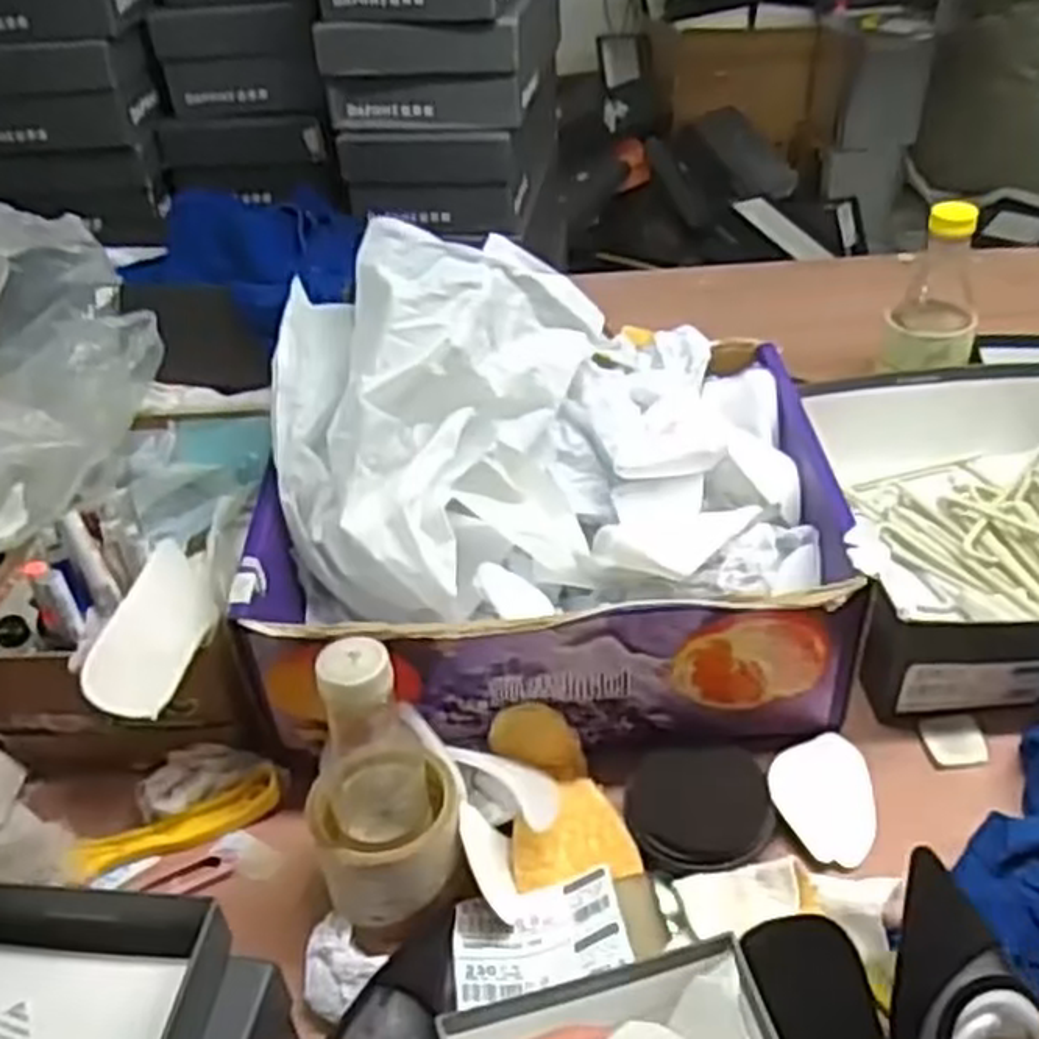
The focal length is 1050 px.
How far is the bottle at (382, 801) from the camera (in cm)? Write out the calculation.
Endpoints: (371, 637), (381, 931)
Actual size ≈ 17.0 cm
Apparent size = √((381 − 371)² + (931 − 637)²) = 294 px
Depth = focal length × actual size ÷ apparent size = 1050 × 17.0 ÷ 294 = 60.7 cm
